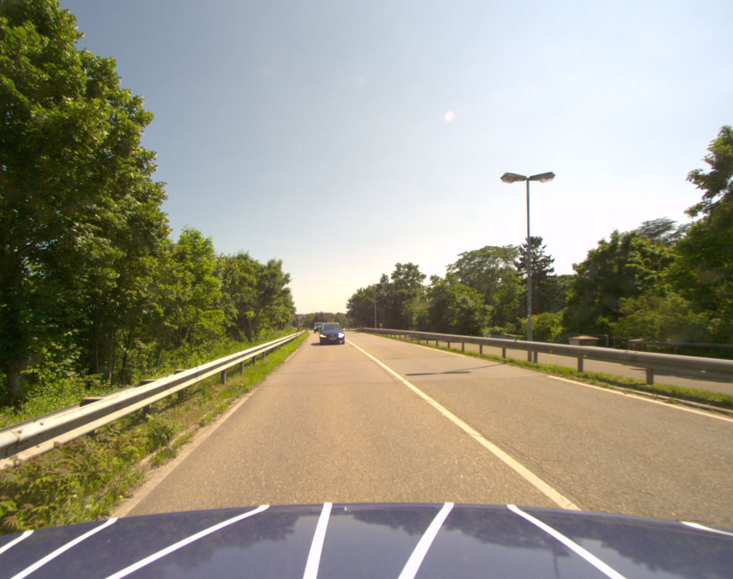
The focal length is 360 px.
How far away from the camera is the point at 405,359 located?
1678 centimetres

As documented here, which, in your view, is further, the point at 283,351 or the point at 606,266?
the point at 606,266

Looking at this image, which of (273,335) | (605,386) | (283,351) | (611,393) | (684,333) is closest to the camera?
(611,393)

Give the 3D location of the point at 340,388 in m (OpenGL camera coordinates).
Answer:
(-0.75, -2.67, -9.40)

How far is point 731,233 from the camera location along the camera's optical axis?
13.3 m

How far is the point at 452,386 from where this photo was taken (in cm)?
954

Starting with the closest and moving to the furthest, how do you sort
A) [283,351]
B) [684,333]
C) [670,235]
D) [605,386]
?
[605,386], [684,333], [283,351], [670,235]

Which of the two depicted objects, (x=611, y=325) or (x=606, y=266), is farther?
(x=606, y=266)

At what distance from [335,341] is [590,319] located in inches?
600

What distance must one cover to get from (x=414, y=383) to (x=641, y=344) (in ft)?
40.3

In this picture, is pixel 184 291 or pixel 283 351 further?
pixel 283 351

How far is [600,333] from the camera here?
19.8 m

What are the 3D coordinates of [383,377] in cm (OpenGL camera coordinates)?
(47, -279, -1121)

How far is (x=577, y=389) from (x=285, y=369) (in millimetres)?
8699

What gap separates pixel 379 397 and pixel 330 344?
56.8ft

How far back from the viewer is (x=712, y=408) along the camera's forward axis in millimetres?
7427

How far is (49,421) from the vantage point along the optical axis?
414 cm

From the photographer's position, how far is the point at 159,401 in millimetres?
4953

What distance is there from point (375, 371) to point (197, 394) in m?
6.66

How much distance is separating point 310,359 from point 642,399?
38.0 ft

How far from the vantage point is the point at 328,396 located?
27.6 ft

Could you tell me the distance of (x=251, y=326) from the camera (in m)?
38.0

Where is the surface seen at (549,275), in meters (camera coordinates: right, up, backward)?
(39.26, 2.56, -83.83)
